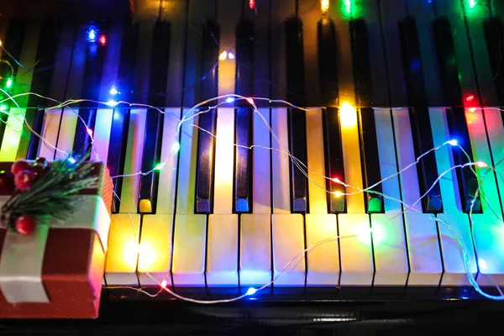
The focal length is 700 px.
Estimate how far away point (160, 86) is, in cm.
51.2
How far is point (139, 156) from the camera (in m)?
0.524
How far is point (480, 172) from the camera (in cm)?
51.8
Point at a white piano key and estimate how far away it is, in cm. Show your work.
Position in the image: (414, 219)
Opposite edges: (397, 108), (429, 285)
Apparent size = √((429 - 397)² + (285 - 108)²) = 180 px
True size ≈ 12.8 cm
Distance = focal length × true size / apparent size = 700 × 12.8 / 180 = 49.8 cm
